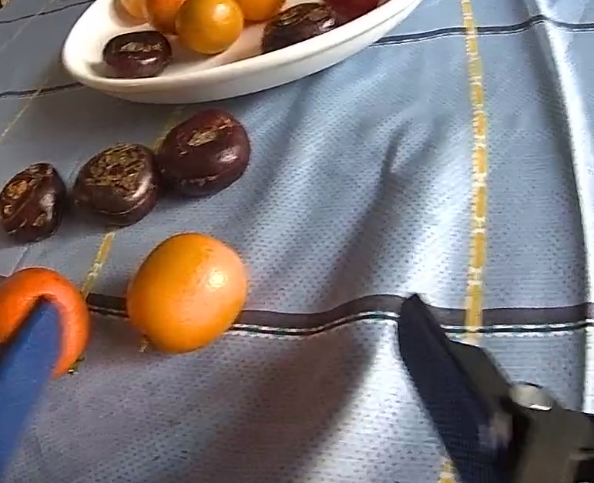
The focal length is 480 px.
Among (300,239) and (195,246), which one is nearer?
(195,246)

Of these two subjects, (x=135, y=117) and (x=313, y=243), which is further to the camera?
(x=135, y=117)

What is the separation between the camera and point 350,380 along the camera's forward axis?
0.14 metres

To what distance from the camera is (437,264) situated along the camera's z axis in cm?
15.5

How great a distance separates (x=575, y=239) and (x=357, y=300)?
8.0cm

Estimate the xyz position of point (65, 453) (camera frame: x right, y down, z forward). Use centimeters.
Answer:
(-7.8, 7.8, 14.2)

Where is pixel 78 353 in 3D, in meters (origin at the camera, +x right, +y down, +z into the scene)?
(-0.077, 0.043, 0.156)

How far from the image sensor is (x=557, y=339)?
0.13m

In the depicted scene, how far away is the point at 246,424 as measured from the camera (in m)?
0.14

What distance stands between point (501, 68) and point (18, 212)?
24.6 centimetres

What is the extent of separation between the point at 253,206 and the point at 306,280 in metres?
0.04

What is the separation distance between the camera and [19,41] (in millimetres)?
423

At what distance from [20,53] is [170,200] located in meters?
0.34

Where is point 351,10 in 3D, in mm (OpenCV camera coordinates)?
(32, -122, 232)

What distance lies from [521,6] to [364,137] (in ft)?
0.45

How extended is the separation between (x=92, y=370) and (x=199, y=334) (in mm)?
53

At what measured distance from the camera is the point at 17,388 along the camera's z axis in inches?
3.01

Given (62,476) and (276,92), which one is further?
(276,92)

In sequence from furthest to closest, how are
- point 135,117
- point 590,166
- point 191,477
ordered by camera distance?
point 135,117, point 590,166, point 191,477

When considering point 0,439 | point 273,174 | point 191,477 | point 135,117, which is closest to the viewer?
point 0,439

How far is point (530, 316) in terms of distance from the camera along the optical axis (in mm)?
136

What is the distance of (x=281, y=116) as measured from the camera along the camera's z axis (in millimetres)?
224

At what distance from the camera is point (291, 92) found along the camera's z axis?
232 millimetres
